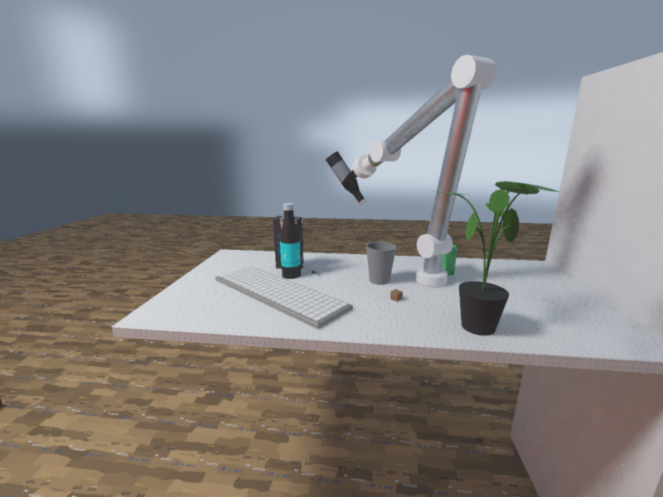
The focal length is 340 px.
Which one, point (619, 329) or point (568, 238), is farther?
point (568, 238)

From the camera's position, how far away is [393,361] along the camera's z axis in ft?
6.402

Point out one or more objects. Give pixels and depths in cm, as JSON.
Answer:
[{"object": "cup", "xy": [380, 262], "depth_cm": 97.2}, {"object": "bottle", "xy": [290, 245], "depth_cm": 101.4}, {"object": "keyboard", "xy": [286, 296], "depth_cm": 89.5}]

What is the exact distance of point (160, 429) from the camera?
4.896 ft

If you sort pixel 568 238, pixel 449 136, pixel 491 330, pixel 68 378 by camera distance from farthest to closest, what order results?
pixel 68 378, pixel 568 238, pixel 449 136, pixel 491 330

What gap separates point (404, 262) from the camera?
1.186 meters

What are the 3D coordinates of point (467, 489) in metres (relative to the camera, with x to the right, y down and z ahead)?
(0.500, 0.883, 1.233)

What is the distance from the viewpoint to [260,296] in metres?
0.895

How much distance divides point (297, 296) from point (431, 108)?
1.996 ft

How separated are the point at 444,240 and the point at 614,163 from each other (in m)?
0.472

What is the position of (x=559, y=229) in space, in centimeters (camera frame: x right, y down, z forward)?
(76.7, -6.5, 112.9)

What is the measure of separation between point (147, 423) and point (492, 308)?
1579 mm

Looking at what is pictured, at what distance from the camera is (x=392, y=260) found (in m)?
0.986

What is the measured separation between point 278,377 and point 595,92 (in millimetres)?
1775

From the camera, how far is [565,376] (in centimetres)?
106.9

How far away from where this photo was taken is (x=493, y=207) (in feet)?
1.756

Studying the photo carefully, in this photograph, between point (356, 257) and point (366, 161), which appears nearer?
point (366, 161)

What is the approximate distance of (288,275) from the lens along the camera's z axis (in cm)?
104.3
